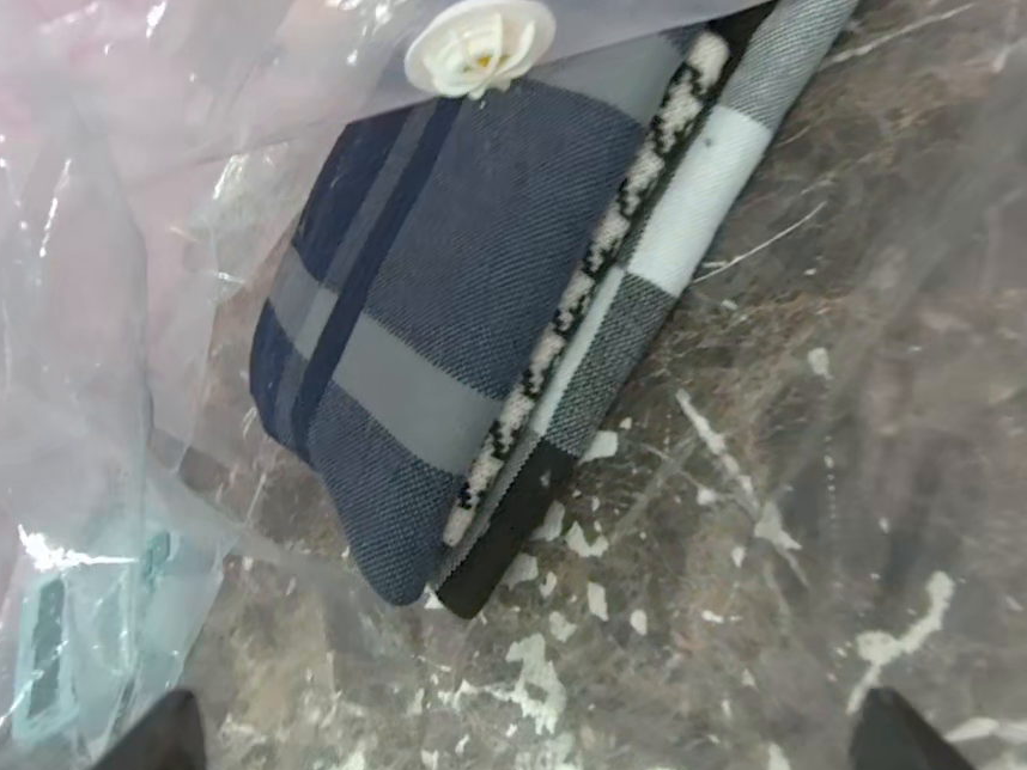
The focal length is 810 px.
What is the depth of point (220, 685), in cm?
46.0
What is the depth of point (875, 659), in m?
0.240
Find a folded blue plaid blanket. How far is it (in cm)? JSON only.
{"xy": [473, 307], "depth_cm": 31.4}
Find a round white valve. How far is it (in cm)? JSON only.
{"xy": [481, 49], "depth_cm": 29.0}
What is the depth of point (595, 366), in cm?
33.1
